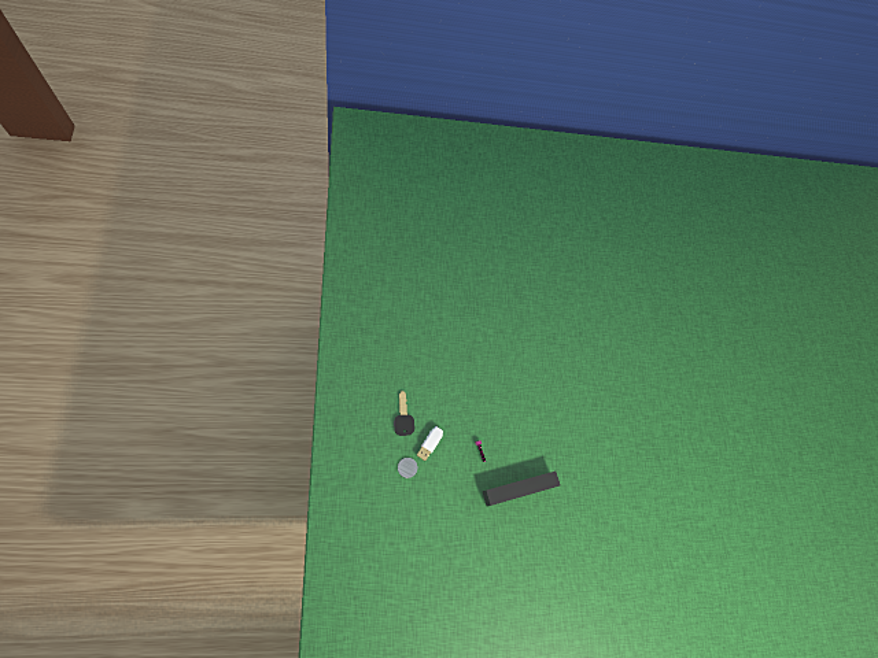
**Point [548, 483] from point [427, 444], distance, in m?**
0.15

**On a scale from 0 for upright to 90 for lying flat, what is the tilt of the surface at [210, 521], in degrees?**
90

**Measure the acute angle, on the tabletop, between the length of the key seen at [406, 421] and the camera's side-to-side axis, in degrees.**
86

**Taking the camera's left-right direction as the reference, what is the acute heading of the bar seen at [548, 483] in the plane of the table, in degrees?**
15

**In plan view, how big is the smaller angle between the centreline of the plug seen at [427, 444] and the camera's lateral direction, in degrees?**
58

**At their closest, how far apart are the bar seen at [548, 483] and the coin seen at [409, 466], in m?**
0.08

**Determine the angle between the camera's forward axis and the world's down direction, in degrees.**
23

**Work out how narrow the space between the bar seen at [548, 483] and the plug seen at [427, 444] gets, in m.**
0.07

